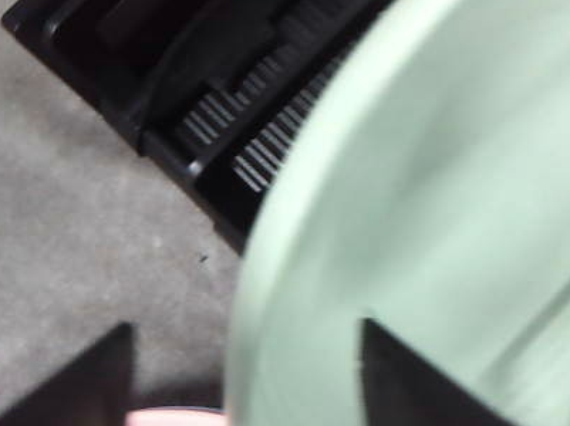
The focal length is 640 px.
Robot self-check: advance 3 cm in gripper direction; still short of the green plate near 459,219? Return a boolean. true
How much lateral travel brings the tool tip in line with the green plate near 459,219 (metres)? 0.057 m right
